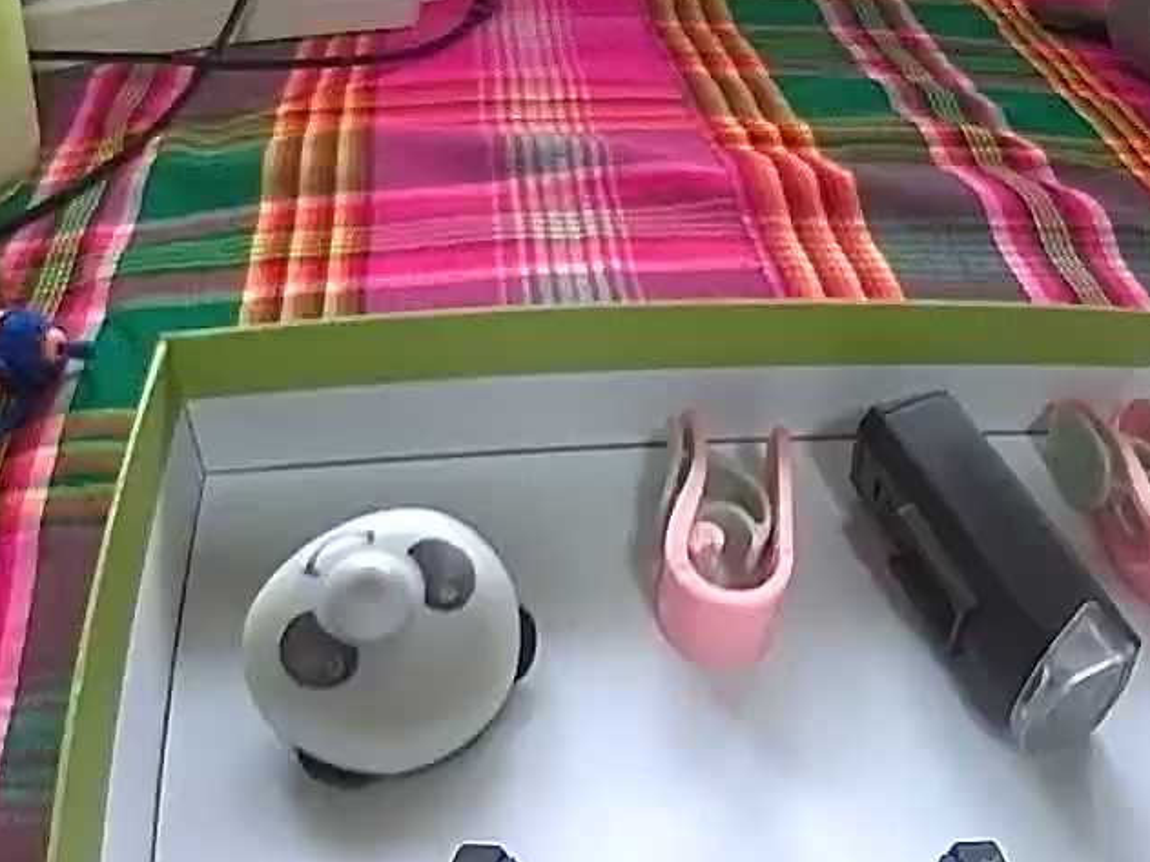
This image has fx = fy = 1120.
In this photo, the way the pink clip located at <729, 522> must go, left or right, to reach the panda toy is left.
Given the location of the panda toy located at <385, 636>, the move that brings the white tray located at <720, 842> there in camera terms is 0.051 m left, 0.032 m up and 0.006 m back.
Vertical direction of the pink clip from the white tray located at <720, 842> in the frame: up
